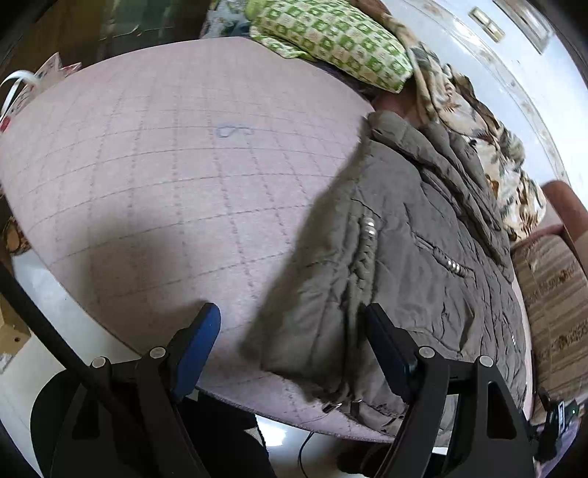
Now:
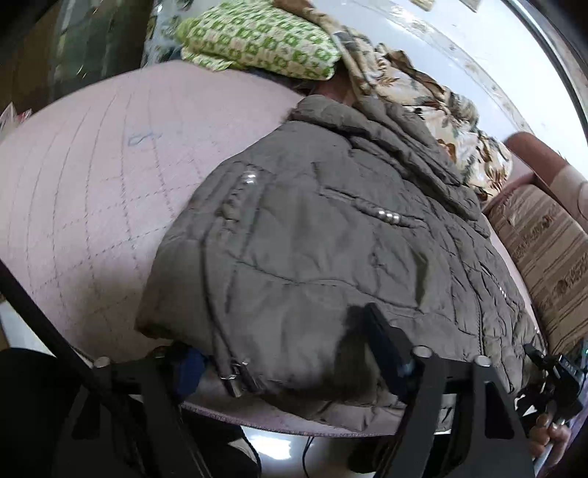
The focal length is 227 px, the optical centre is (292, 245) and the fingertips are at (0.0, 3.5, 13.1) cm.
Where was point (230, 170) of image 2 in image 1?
[351, 211]
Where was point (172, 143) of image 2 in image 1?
[267, 145]
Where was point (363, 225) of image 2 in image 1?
[439, 277]
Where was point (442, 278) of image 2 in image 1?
[479, 328]
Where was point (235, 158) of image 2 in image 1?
[347, 190]
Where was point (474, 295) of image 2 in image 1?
[495, 343]
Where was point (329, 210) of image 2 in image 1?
[421, 262]
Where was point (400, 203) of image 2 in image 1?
[460, 251]
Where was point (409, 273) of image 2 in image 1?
[461, 322]
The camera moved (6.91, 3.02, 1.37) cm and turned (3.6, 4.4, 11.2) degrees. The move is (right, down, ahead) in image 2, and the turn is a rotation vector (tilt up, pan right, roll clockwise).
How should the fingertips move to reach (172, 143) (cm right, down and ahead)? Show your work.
Same point in image 1: (267, 145)
Lens distortion: too large to triangulate
Depth by eye ~ 19.5 cm
Right of the camera ~ -12.5 cm
Down from the camera ~ -10.6 cm
Offset = (right, down, depth) - fingertips = (-12.5, -10.6, 19.5) - (0.0, 3.5, 13.1) = (-12.5, -14.1, 6.4) cm
Between the fingers? no
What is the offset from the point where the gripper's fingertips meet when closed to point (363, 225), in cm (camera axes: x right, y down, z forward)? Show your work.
Same point in image 1: (439, 277)
Lens distortion: too large to triangulate
Depth by eye ~ 16.9 cm
Right of the camera ~ 5.5 cm
Down from the camera ~ -1.5 cm
Offset = (right, down, depth) - fingertips = (5.5, -1.5, 16.9) - (0.0, 3.5, 13.1) = (5.5, -5.0, 3.8) cm
Between the fingers? no
